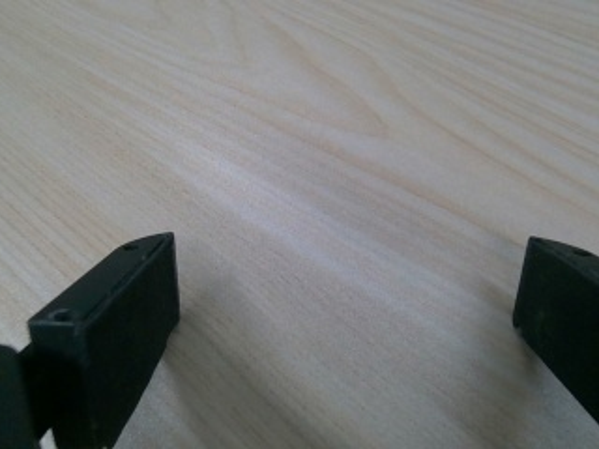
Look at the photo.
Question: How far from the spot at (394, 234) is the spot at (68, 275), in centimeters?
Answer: about 8.8 centimeters

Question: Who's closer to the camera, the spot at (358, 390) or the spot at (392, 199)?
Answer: the spot at (358, 390)

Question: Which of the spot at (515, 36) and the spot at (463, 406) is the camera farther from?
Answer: the spot at (515, 36)

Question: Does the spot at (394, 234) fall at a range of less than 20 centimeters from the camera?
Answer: yes

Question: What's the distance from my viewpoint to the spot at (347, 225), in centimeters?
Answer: about 11.4 centimeters

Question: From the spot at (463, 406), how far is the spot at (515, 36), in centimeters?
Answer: about 13.4 centimeters

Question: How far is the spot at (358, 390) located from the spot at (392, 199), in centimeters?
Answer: about 5.3 centimeters

